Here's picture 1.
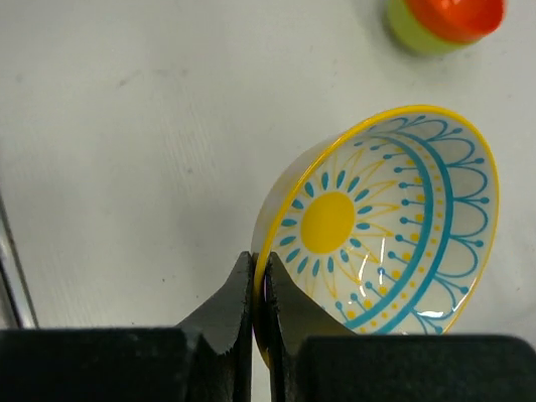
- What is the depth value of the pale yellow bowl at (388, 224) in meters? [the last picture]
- 0.204 meters
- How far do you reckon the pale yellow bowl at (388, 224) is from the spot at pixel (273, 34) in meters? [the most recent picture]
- 0.263 meters
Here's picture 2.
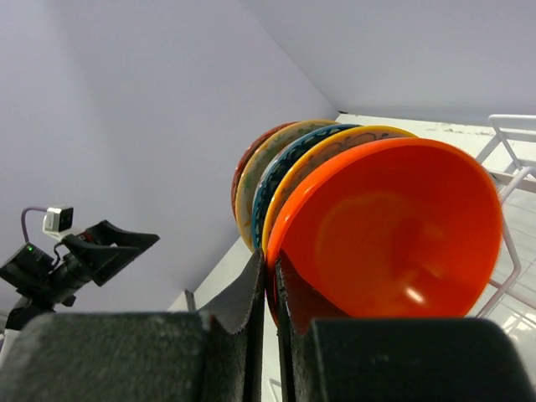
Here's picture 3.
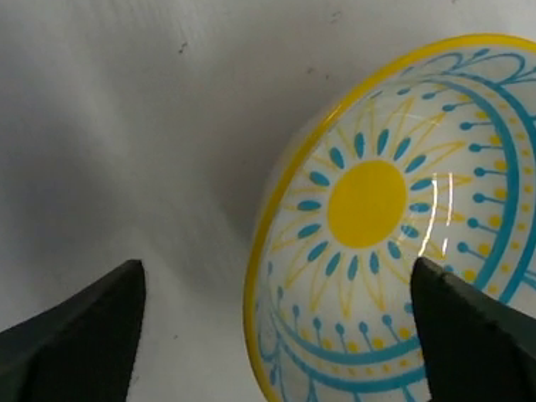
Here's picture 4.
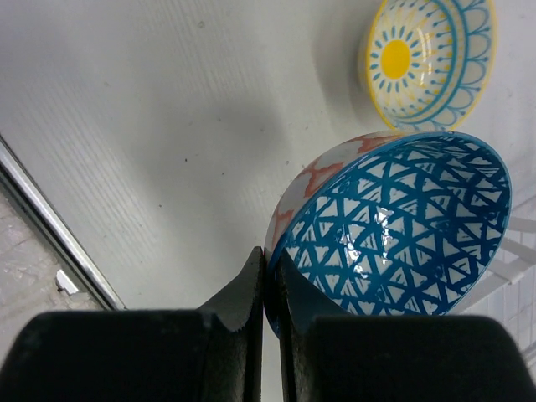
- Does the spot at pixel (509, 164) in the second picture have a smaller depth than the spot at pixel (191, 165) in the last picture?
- no
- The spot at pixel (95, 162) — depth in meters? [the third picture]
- 0.154 meters
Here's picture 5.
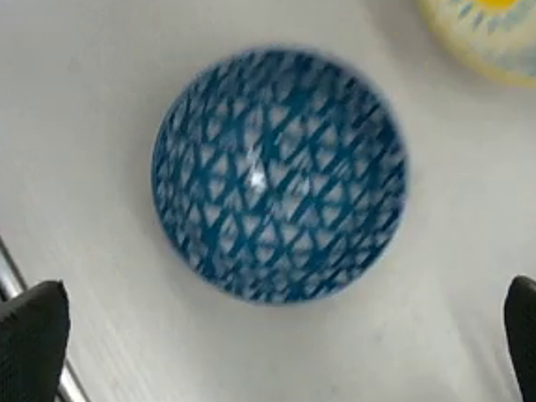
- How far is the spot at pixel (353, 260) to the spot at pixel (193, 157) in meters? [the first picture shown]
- 0.194 meters
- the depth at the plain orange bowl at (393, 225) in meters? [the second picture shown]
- 0.176 meters
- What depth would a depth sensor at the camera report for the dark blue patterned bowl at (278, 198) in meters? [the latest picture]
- 0.369 meters
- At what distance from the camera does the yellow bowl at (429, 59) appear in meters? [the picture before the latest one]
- 0.283 meters
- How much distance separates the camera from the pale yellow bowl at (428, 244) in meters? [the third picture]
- 0.195 meters
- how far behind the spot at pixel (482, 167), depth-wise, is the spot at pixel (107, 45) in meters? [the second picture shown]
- 0.648 meters
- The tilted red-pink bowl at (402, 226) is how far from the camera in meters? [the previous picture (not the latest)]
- 0.192 meters
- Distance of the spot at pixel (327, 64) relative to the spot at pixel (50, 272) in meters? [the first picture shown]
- 0.315 meters
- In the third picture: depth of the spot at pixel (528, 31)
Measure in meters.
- 0.200 meters
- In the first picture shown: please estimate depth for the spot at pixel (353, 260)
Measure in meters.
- 0.204 meters
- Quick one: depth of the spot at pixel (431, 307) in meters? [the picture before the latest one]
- 0.185 meters
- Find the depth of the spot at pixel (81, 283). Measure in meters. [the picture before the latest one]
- 0.248 meters
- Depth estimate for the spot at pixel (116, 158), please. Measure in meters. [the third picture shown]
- 0.155 meters
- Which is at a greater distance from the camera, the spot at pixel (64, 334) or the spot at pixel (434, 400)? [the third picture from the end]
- the spot at pixel (434, 400)
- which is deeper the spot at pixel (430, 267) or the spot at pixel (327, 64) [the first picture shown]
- the spot at pixel (327, 64)
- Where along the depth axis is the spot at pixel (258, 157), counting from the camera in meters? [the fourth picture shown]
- 0.271 meters
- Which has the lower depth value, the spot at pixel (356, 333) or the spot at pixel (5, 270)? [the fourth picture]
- the spot at pixel (356, 333)
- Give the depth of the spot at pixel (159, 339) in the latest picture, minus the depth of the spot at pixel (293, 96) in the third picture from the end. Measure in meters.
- 0.212 meters
